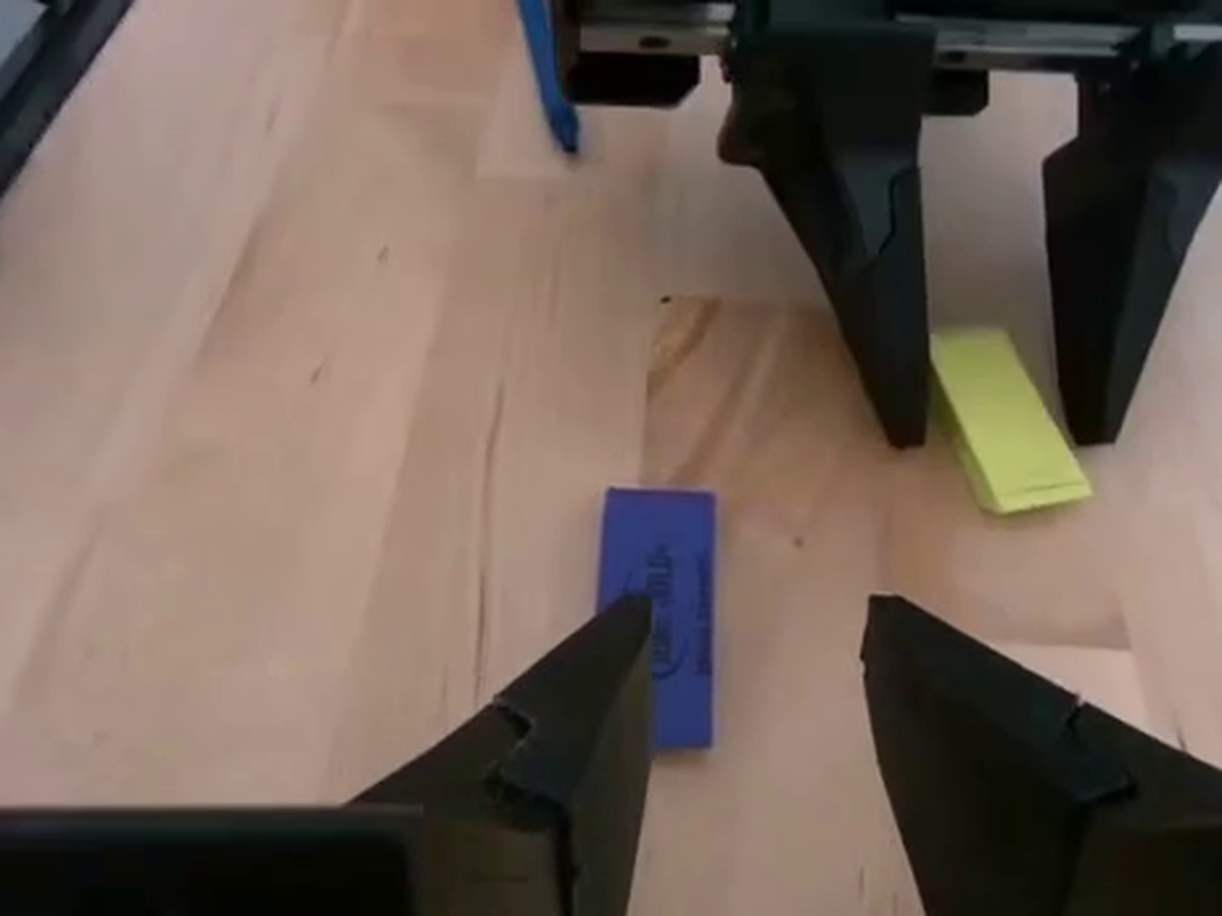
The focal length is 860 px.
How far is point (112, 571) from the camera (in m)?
0.15
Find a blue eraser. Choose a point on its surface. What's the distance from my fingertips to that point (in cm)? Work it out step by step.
Where the fingertips would meet: at (770, 626), depth ≈ 10.9 cm
Blue eraser: at (661, 523), depth ≈ 15.5 cm
Ahead = object depth − fingertip depth = 15.5 − 10.9 = 4.6 cm
Right of the fingertips ≈ -1.5 cm
Down from the fingertips ≈ -1.1 cm
Straight-line distance = √(ahead² + right² + down²) = √(4.6² + (-1.5)² + (-1.1)²) = 5.0 cm
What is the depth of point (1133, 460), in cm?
18.1
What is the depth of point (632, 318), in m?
0.19
